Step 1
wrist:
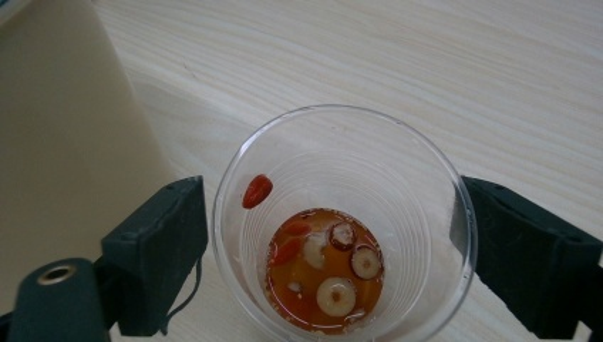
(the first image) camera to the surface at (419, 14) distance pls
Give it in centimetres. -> 28.1
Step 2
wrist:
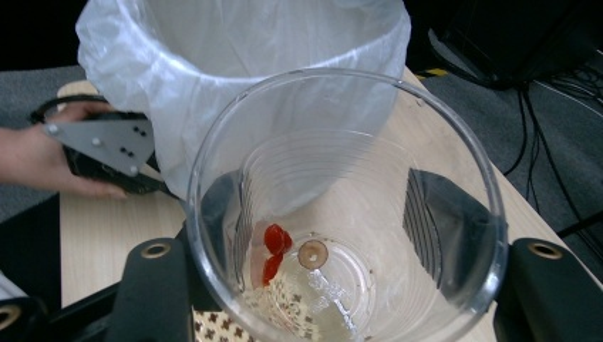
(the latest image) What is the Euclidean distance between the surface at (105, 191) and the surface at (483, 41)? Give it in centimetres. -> 181.9
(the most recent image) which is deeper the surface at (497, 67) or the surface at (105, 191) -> surface at (497, 67)
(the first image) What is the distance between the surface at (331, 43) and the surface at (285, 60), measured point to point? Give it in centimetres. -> 4.5
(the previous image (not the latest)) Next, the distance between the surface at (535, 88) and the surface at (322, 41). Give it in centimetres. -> 17.0
